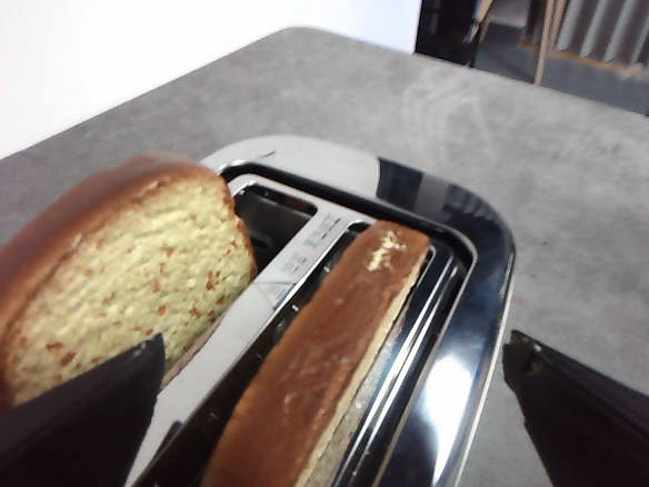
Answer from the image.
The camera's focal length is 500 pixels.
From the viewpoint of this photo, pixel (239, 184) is 23 centimetres away.
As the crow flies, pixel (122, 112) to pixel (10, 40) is 15 centimetres.
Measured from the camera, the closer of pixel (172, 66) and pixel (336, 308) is pixel (336, 308).
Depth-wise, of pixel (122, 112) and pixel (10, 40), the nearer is pixel (10, 40).
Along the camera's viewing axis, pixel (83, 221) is 14 centimetres out.
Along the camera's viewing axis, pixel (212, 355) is 17 centimetres out.
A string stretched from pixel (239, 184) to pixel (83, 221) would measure 10 centimetres.
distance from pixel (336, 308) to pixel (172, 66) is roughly 70 centimetres
